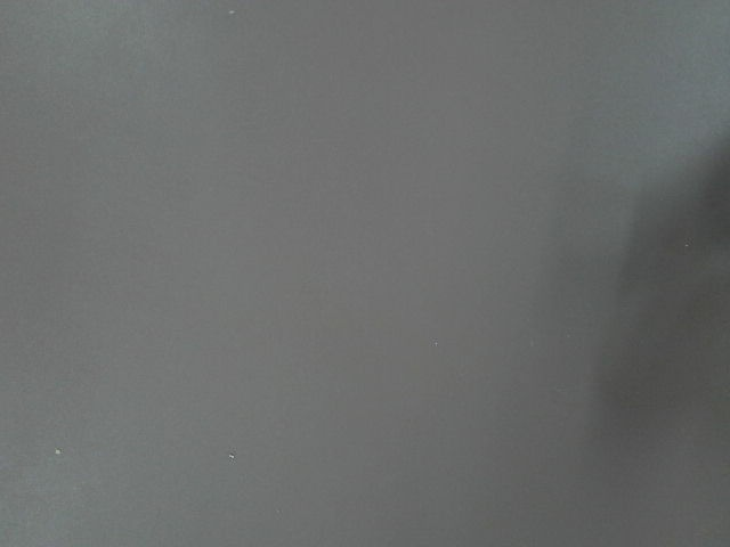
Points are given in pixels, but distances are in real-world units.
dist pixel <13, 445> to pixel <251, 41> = 299 mm
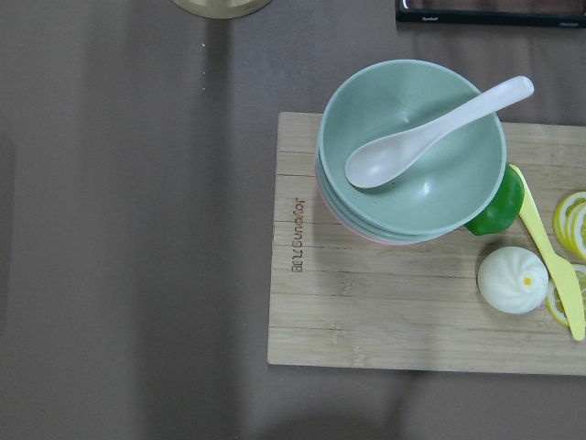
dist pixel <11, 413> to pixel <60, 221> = 183 mm
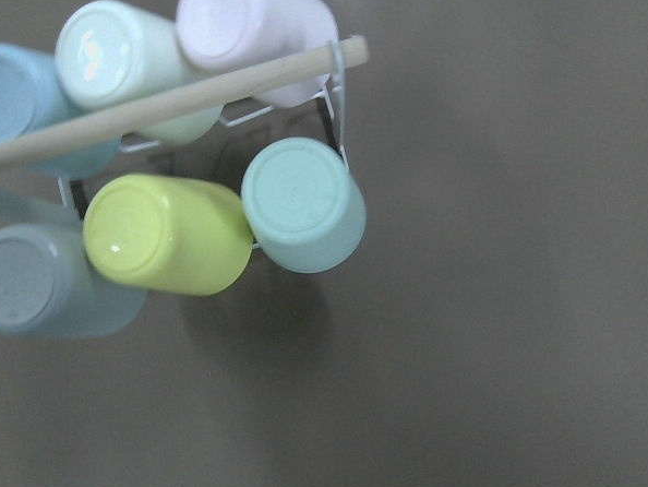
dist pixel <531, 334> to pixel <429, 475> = 147 mm
